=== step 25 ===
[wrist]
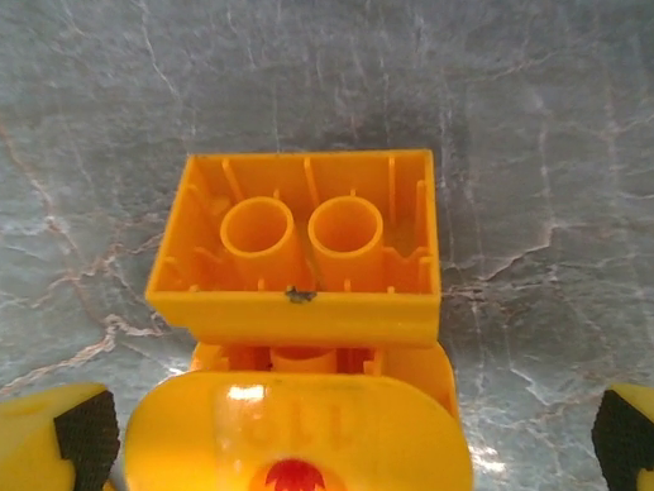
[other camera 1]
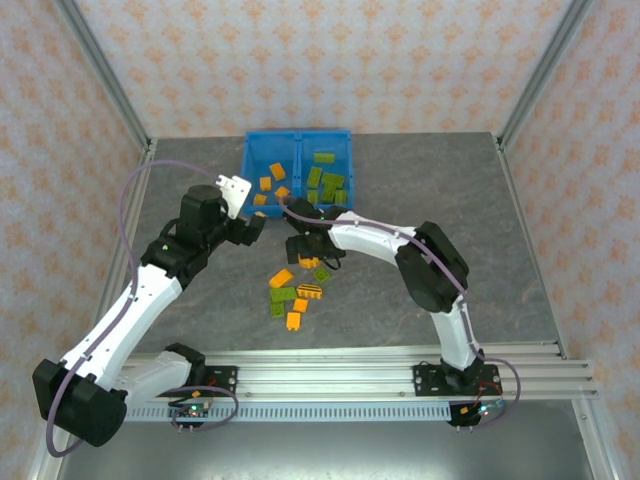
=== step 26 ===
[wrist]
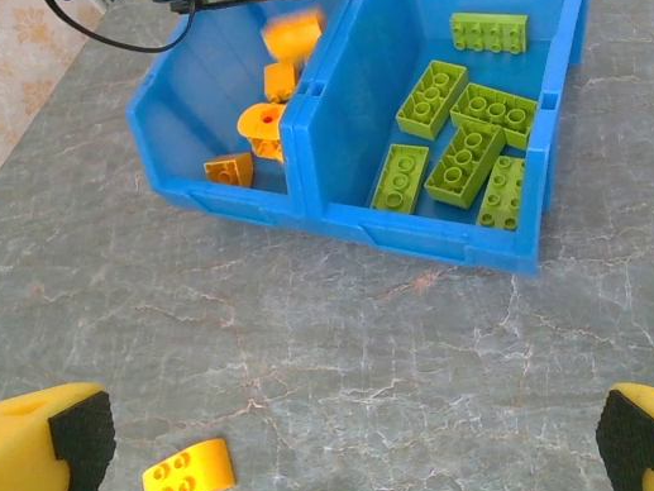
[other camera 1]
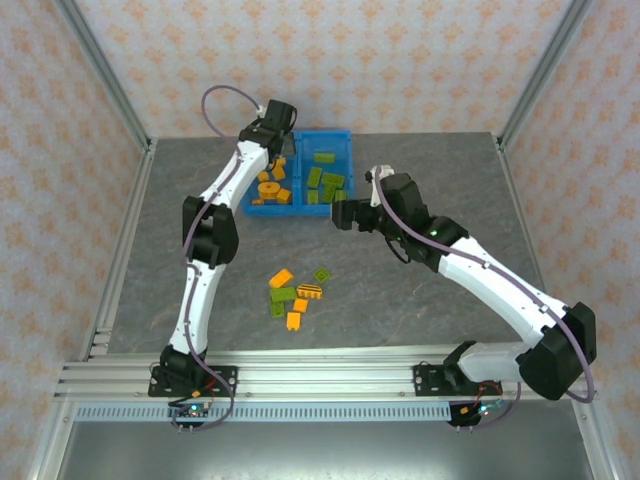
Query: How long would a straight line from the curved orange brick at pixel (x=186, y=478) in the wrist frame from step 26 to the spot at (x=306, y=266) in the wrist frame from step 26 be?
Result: They're about 167 mm apart.
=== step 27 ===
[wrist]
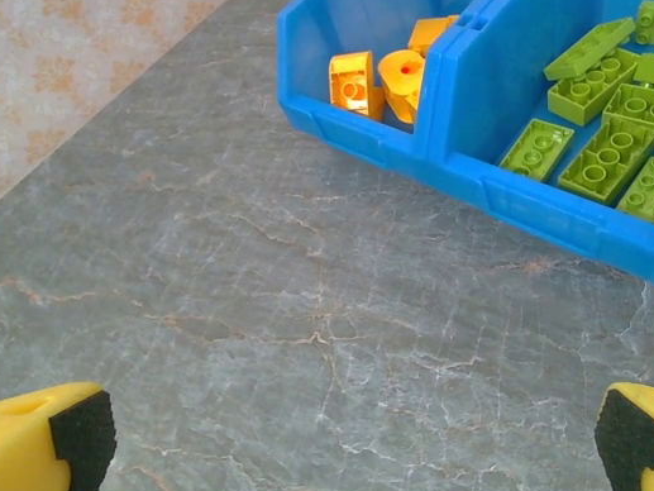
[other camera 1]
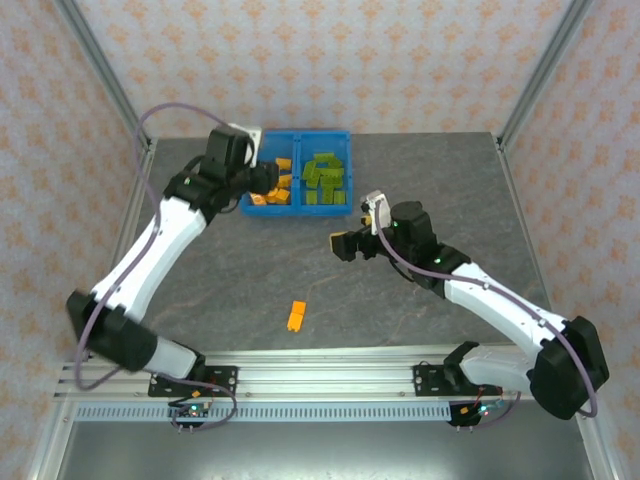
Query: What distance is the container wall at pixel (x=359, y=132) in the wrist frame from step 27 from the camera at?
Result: Looks like 354 mm.
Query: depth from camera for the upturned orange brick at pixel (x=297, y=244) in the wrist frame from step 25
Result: Maybe 90 mm.
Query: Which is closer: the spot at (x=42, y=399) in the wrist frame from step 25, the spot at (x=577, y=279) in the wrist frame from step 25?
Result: The nearer one is the spot at (x=42, y=399) in the wrist frame from step 25.
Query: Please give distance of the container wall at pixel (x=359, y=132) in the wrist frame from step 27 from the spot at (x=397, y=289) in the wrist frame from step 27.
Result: Roughly 116 mm in a straight line.
